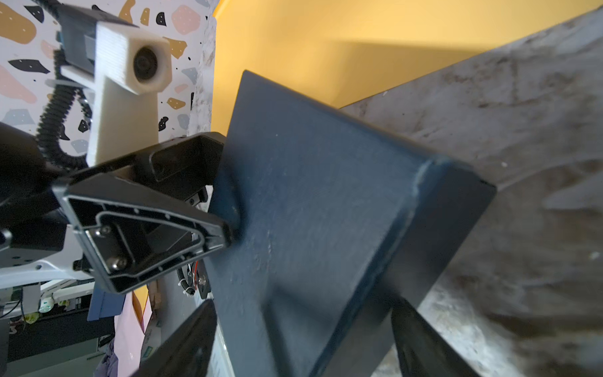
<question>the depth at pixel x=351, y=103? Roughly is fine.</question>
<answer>166 mm</answer>
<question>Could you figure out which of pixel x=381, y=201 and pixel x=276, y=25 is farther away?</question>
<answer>Pixel x=276, y=25</answer>
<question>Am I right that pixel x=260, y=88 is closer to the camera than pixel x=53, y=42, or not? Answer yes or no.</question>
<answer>Yes</answer>
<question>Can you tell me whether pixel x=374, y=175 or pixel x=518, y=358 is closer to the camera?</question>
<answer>Pixel x=374, y=175</answer>
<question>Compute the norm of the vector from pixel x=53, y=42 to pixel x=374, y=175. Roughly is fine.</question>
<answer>680 mm</answer>
